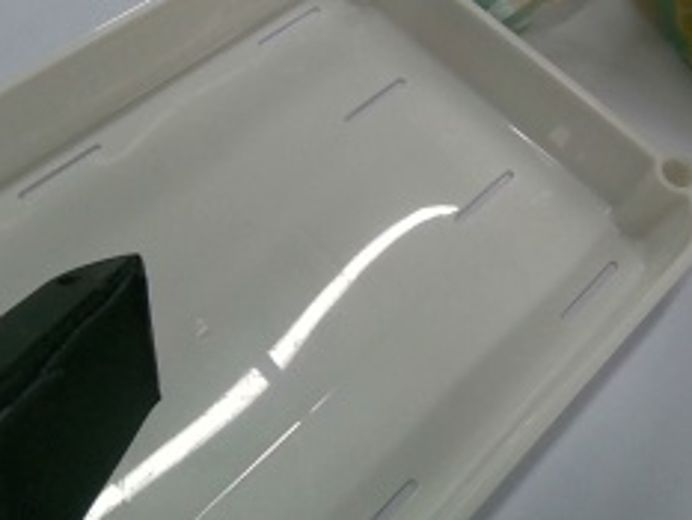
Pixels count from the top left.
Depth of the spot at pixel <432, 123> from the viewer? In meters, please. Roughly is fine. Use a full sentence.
The z-distance from the camera to the spot at pixel <432, 123> is 0.27 m.

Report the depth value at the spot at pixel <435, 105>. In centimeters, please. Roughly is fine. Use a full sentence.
Along the camera's viewing axis, the spot at pixel <435, 105> is 27 cm out.

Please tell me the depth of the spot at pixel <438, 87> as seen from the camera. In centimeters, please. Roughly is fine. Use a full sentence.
Measured from the camera, the spot at pixel <438, 87> is 28 cm away.

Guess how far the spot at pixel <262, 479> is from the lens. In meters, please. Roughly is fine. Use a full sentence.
The z-distance from the camera to the spot at pixel <262, 479> is 0.22 m.

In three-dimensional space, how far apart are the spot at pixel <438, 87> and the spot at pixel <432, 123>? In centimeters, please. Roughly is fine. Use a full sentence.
A straight line from the spot at pixel <438, 87> to the spot at pixel <432, 123> would be 2 cm long.

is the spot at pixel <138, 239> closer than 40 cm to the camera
Yes.

